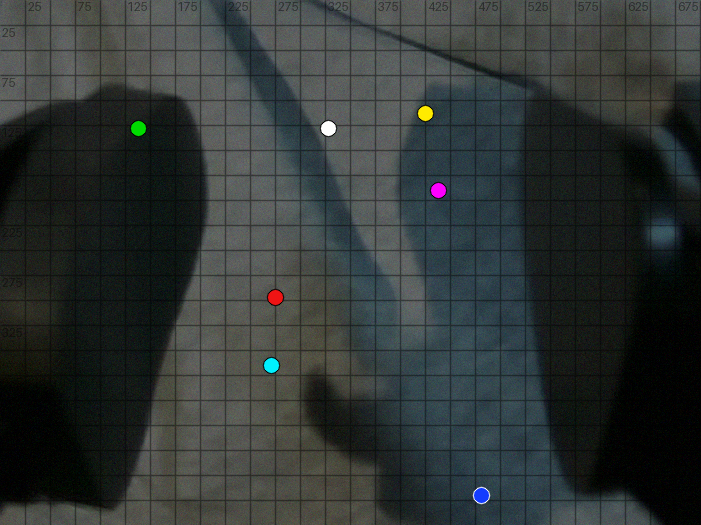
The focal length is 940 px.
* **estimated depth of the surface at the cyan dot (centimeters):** 19.9
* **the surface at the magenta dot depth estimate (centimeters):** 18.7
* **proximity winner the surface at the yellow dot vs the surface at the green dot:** surface at the green dot
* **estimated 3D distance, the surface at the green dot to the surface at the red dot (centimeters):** 10.6
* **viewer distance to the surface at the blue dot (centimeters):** 18.9
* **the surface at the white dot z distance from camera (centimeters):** 20.1
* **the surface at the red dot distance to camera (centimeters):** 19.7
